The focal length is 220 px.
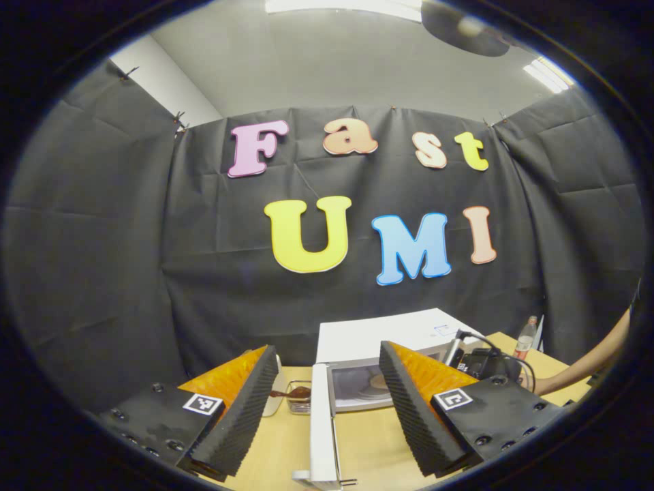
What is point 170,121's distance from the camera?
0.807 metres

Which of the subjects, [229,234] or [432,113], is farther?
[432,113]

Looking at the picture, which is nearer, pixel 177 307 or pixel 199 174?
pixel 177 307

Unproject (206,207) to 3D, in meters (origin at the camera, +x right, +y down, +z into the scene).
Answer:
(-0.521, -0.188, 0.825)

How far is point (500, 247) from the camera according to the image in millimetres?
862

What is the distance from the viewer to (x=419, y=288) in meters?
0.834

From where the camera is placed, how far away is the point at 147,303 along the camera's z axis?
0.611 m

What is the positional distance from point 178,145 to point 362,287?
1.219m

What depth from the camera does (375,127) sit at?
38.48 inches

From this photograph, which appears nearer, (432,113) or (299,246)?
(299,246)

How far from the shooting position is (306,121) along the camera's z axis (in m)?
0.967

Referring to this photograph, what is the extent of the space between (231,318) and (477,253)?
113.7 centimetres

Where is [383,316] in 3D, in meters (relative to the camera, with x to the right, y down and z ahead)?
(0.231, 0.322, 0.816)

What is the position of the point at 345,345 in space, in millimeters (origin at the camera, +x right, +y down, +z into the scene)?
(49, 290, 502)

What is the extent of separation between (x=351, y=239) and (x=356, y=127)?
67.6cm

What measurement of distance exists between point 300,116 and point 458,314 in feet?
4.481

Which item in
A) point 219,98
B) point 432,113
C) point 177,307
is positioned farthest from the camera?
point 219,98

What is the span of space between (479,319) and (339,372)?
73.5 cm

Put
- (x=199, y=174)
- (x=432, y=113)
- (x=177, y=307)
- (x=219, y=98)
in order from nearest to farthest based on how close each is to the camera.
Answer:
(x=177, y=307), (x=199, y=174), (x=432, y=113), (x=219, y=98)

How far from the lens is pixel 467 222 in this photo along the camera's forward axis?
2.911 ft

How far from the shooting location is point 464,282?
2.757ft

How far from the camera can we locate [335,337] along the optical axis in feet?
1.840

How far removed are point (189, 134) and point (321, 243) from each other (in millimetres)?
1025
